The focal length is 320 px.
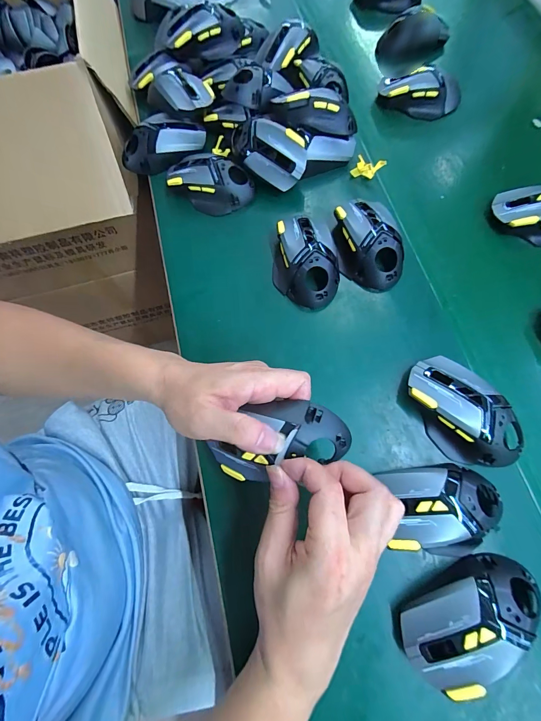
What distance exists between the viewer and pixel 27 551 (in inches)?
10.14

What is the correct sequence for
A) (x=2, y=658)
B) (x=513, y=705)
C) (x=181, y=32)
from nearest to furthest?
(x=2, y=658) < (x=513, y=705) < (x=181, y=32)

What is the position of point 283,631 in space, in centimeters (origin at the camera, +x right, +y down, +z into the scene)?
(0.8, 16.8, 20.1)

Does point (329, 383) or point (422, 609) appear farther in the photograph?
point (329, 383)

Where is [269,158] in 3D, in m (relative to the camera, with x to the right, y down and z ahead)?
(-0.001, -0.246, 0.395)

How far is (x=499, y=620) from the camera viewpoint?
0.796 ft

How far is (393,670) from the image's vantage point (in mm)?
265

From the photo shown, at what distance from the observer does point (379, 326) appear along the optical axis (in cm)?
36.1

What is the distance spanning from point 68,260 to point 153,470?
532mm

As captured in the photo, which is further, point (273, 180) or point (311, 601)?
point (273, 180)

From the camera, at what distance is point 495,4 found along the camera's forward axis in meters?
0.60

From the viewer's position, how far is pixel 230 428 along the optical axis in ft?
0.73

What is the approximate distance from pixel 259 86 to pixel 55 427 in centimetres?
50.9

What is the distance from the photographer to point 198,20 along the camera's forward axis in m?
0.44

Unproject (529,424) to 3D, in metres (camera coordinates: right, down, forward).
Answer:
(0.268, 0.066, 0.336)

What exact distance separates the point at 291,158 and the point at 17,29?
0.60 meters

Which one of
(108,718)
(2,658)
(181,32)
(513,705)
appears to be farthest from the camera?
(181,32)

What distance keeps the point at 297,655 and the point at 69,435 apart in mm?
361

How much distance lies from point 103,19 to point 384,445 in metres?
0.97

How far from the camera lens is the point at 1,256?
2.149ft

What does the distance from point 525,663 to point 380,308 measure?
332mm

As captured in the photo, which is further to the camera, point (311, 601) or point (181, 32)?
point (181, 32)

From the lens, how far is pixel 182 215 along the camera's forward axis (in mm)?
437
